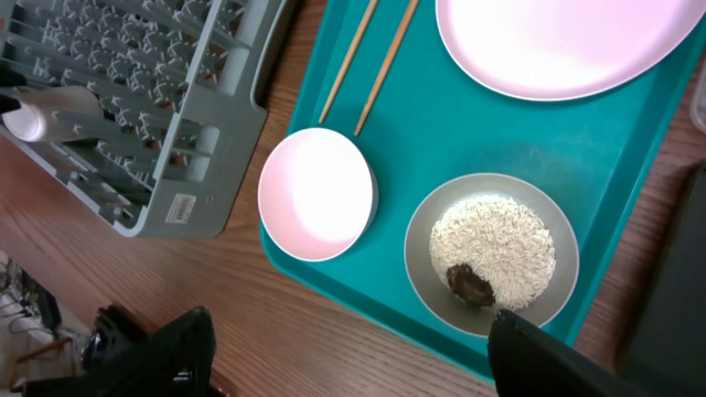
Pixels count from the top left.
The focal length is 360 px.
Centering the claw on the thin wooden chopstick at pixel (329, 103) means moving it 2.3 centimetres left and 0.7 centimetres up.
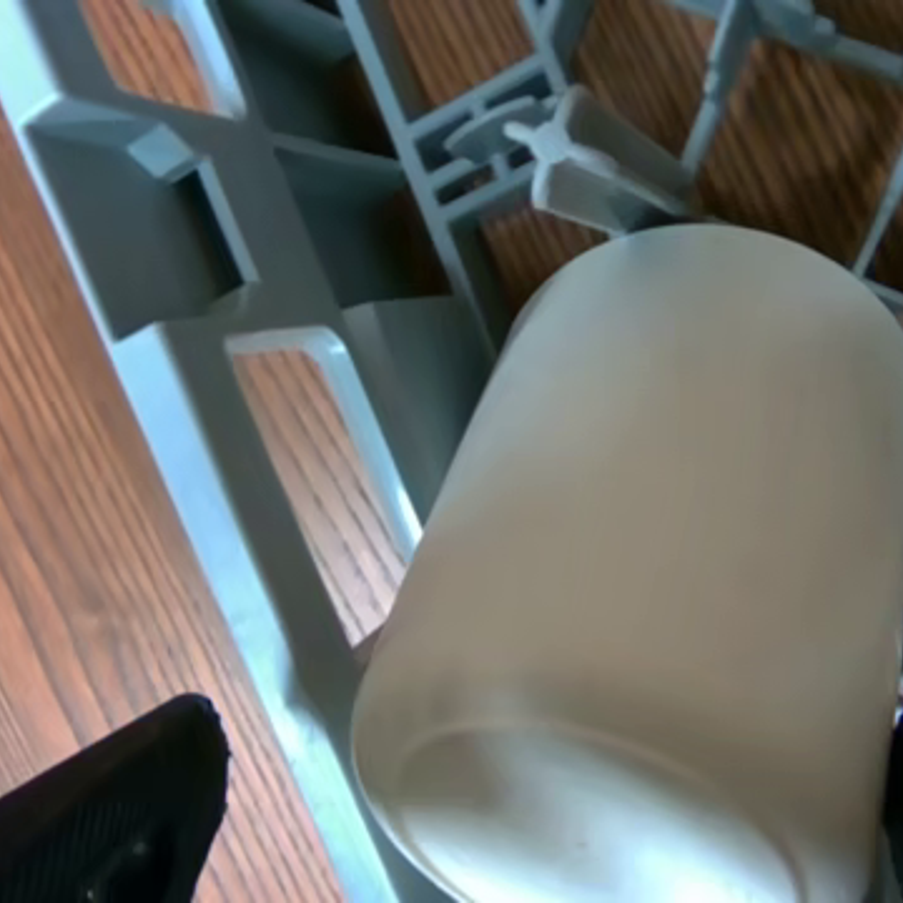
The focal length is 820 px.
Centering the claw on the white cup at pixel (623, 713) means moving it 0.7 centimetres right and 1.7 centimetres up.
